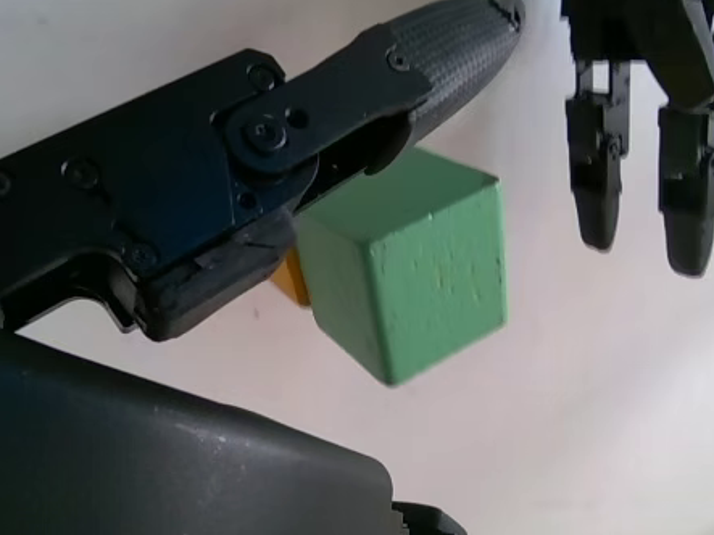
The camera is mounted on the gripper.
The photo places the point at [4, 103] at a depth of 229 millimeters.
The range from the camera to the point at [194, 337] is 306 millimeters.
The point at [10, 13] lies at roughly 221 millimeters from the camera.
